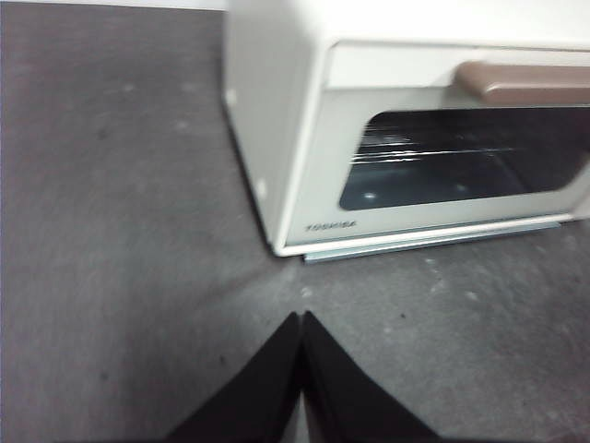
<question>how far should the hand go to the side and up or down to be in front of the beige door handle
Give it in m.</question>
<answer>0.098 to the right, then 0.062 up</answer>
